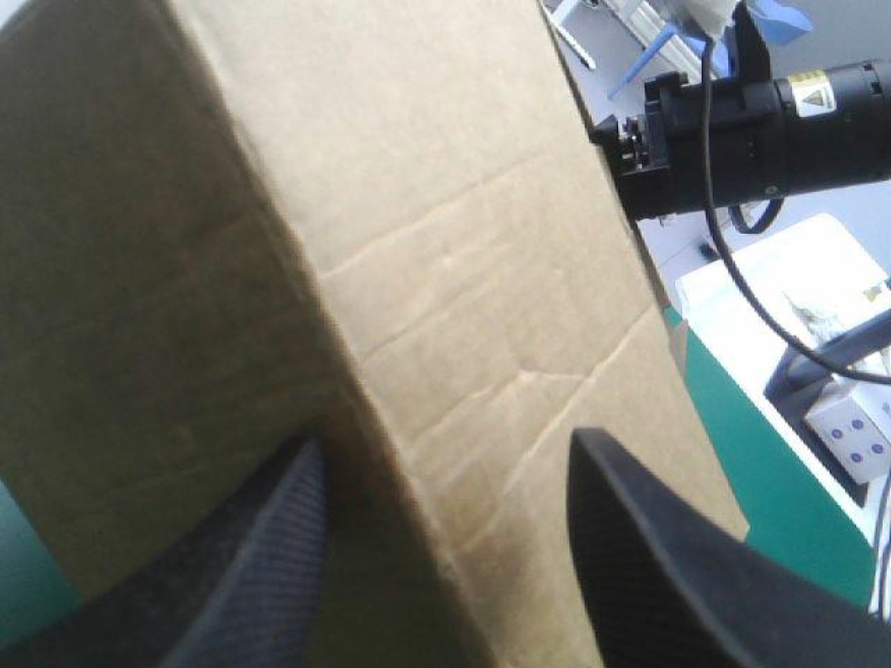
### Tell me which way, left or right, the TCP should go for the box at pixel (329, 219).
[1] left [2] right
1

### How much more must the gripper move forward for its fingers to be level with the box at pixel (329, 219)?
0.9 cm.

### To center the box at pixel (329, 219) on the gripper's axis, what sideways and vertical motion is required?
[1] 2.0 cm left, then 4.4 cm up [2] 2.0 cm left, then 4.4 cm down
1

